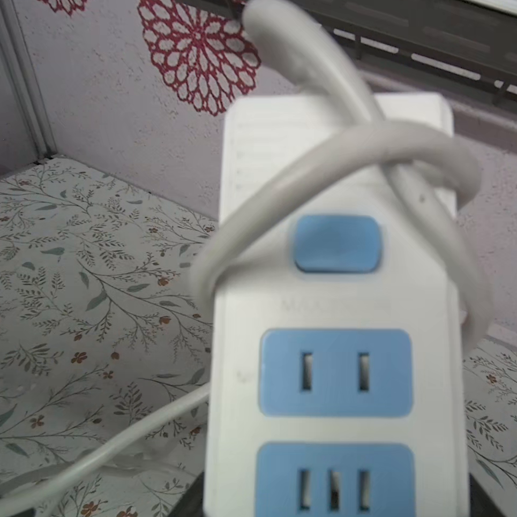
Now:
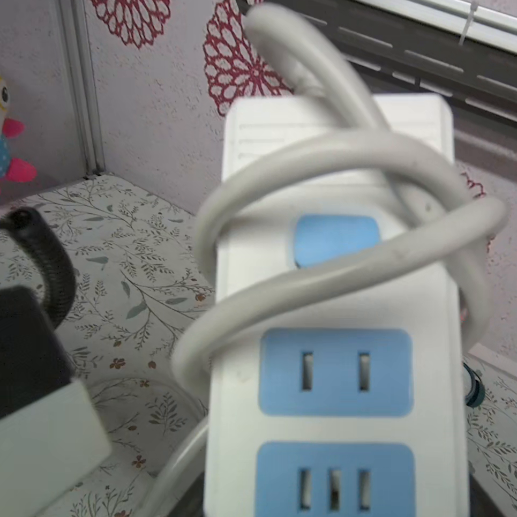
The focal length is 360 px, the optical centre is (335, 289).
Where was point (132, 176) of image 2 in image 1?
[85, 157]
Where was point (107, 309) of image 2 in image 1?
[66, 303]
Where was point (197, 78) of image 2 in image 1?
[137, 45]
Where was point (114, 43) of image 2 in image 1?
[43, 10]
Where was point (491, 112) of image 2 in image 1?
[438, 67]
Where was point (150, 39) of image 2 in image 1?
[81, 4]
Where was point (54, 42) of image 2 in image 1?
out of view
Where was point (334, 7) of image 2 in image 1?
out of view
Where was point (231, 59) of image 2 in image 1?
[169, 22]
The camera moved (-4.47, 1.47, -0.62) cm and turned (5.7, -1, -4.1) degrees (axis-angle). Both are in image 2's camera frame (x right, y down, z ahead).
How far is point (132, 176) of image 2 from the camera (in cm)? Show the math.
Same point in image 1: (85, 157)
Lens distortion: small, but non-square pixels can throw off triangulation
Depth by eye ~ 81.1 cm
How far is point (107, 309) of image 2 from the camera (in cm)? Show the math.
Same point in image 1: (66, 303)
Lens distortion: small
Corrected for the turn = (66, 303) rotated by (-5.7, 1, 4.1) degrees = (72, 320)
Shift in x = 72 - 107 = -35 px
Pixels from centre = 72 - 335 = -263 px
Depth = (focal length * move right - pixels from centre * move ahead) / shift = (360 * (-4.47) - (-263) * (-0.62)) / (-35) = (-1609.2 - 163.06) / (-35) = -1772.26 / (-35) = 50.6 cm
